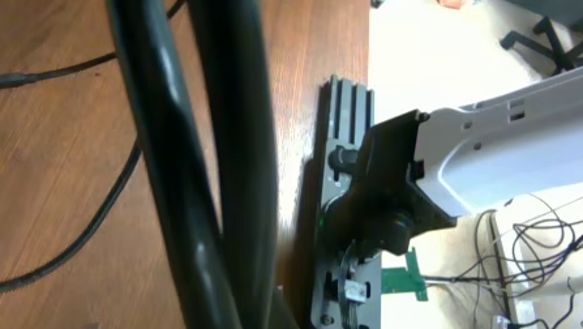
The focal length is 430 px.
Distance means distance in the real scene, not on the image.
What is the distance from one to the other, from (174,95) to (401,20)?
7.250 feet

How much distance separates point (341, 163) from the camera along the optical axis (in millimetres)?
452

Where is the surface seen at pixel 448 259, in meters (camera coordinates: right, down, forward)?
(0.559, 0.340, 1.585)

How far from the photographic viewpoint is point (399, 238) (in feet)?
1.08

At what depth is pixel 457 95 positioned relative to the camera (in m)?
1.98

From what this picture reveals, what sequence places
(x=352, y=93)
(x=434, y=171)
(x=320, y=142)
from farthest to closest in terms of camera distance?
(x=352, y=93) → (x=320, y=142) → (x=434, y=171)

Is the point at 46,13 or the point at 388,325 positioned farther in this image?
the point at 388,325

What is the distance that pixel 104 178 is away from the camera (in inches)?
15.08

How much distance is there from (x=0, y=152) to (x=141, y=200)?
0.13 meters

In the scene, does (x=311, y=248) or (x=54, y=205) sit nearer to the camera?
(x=54, y=205)

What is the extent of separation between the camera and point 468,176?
0.28 m

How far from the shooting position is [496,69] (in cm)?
220.0

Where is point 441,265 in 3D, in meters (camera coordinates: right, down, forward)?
(0.529, 0.359, 1.564)

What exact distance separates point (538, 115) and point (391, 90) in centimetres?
163.7

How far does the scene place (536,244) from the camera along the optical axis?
1.59 metres

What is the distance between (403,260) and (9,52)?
1.38m

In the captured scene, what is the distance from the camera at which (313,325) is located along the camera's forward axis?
37.3 centimetres

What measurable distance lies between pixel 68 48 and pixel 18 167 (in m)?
0.14

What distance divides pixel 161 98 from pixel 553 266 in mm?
1739

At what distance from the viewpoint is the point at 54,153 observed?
1.226 ft

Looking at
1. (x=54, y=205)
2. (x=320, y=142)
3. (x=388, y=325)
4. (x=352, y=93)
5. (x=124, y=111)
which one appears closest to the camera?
(x=54, y=205)

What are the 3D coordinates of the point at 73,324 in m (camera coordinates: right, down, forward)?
(-0.173, 0.127, 0.323)
